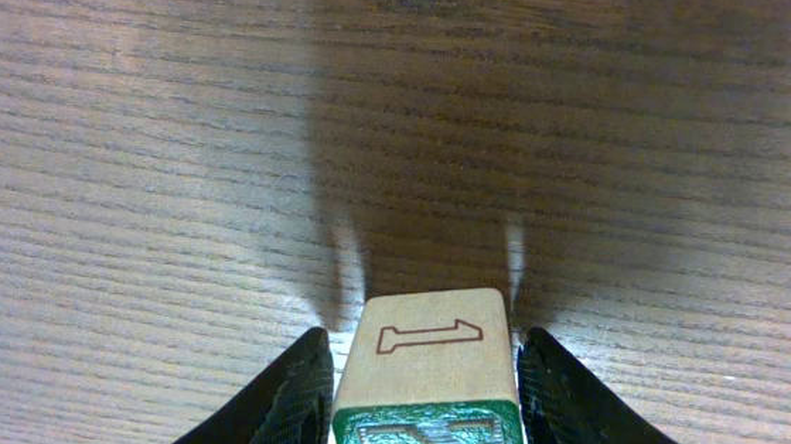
Give the two-axis move, ignoring depth, that centers the gripper on the green-topped cube located at [425, 354]. Roughly is fine. Write numbers in words.
Right by zero centimetres, up by one centimetre.

please estimate depth for the green-topped cube located at [425, 354]
Roughly is fine. Write numbers in words.
Eight centimetres.

